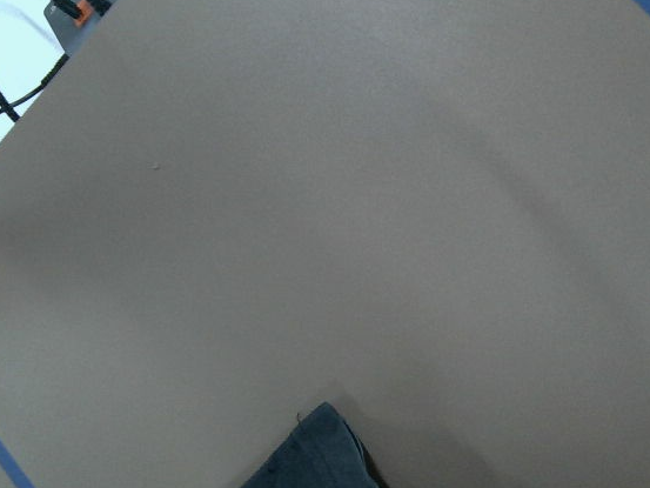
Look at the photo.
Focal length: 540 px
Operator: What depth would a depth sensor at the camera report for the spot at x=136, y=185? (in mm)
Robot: 291 millimeters.
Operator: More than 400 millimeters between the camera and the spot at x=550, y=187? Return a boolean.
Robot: False
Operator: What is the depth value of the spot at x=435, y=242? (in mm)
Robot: 254 millimeters.
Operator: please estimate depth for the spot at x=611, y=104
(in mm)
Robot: 234 millimeters.
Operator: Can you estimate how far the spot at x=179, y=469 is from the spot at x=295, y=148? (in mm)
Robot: 178 millimeters.
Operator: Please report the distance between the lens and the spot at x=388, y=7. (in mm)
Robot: 256 millimeters.
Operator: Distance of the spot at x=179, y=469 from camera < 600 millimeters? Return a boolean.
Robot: True
